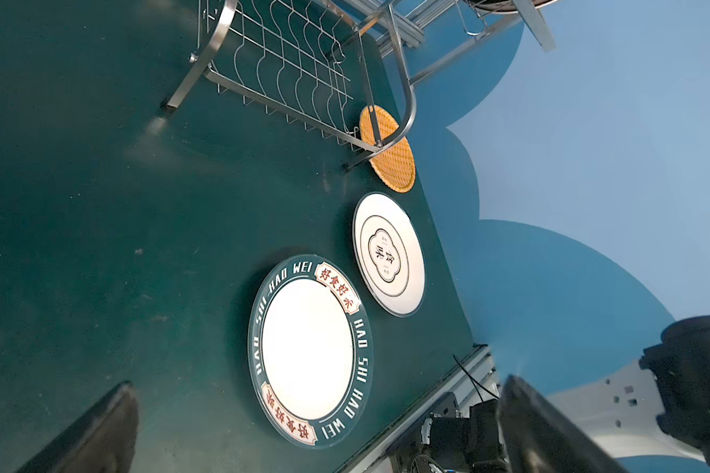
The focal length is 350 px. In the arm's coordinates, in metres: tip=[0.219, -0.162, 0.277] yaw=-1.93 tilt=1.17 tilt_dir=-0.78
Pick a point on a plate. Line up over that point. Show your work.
Plate: at (311, 338)
Spot straight below the gripper: (62, 410)
Error right in the image ≈ 0.238 m
Error up in the image ≈ 0.070 m
Image right, in the arm's axes = (cos(yaw), sin(yaw)) = (cos(-1.93), sin(-1.93)) = (-0.352, -0.936)
Image up, in the arm's axes = (-sin(yaw), cos(yaw)) = (0.936, -0.352)
Move = error right × image right + error up × image up = 0.238 × (-0.352, -0.936) + 0.070 × (0.936, -0.352) = (-0.018, -0.247) m
New position = tip + move = (0.219, -0.162) + (-0.018, -0.247) = (0.201, -0.409) m
Length of the move = √((-0.018)² + (-0.247)²) = 0.248 m
Lined up before moving (within 0.02 m)? 0.248 ≥ 0.02, so no
